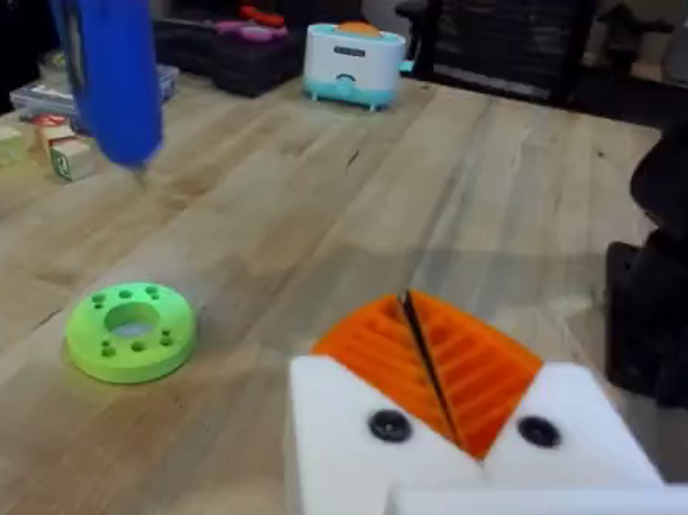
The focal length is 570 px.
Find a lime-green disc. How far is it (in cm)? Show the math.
Pixel: (131, 325)
Edge pixels: (66, 333), (195, 333)
Span in the image = 195 − 66 = 129 px
Physical span ≈ 8.6 cm
Distance from the camera = focal length × physical span ÷ span in the image = 570 × 8.6 ÷ 129 = 38.0 cm
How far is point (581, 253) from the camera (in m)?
0.536
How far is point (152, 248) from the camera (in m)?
0.496
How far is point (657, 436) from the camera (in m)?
0.365
